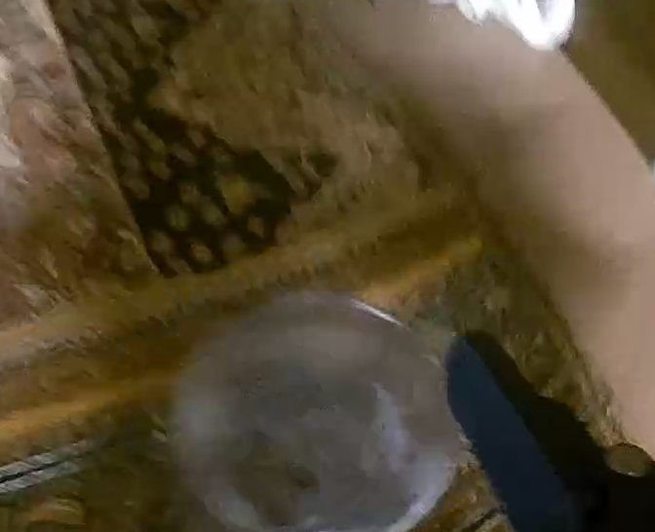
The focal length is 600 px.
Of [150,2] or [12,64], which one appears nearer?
[12,64]

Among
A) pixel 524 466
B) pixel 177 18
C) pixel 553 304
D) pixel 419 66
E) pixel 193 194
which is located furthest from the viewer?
pixel 419 66

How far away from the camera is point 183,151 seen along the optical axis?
308 millimetres

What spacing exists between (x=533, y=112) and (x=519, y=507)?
36.6 cm

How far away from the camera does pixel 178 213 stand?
288 millimetres

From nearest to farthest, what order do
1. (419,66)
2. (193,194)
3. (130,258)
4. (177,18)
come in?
(130,258), (193,194), (177,18), (419,66)

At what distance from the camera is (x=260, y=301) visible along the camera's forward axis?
10.89 inches

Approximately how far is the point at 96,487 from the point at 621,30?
17.75 inches

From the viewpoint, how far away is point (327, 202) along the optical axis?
0.315 m

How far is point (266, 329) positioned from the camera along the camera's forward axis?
0.137 m

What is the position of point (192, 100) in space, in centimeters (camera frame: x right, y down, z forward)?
(-7.7, -9.4, 32.7)

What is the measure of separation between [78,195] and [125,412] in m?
0.114

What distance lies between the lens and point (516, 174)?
0.365 m

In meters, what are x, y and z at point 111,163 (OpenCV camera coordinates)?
(-0.111, -0.052, 0.293)

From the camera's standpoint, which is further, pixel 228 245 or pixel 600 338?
pixel 600 338

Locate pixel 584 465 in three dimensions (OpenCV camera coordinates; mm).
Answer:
(39, 31, 82)

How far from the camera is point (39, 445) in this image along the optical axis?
0.218 metres

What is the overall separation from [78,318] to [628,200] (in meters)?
0.355

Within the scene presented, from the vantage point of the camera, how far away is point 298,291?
28.5 cm

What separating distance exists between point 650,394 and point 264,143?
0.269 metres

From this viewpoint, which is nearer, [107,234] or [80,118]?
[107,234]

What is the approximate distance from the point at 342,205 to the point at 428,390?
0.613 ft

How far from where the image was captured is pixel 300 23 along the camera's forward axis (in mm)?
384
